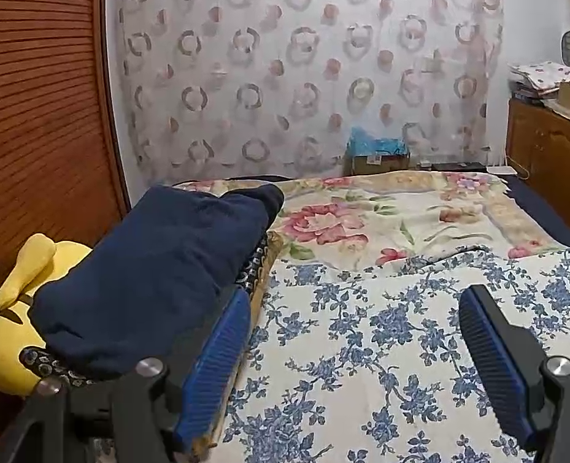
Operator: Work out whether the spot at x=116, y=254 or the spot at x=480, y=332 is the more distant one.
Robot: The spot at x=116, y=254.
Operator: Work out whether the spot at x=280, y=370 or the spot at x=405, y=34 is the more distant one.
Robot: The spot at x=405, y=34.
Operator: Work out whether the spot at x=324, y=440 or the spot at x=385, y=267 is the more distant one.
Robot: The spot at x=385, y=267.
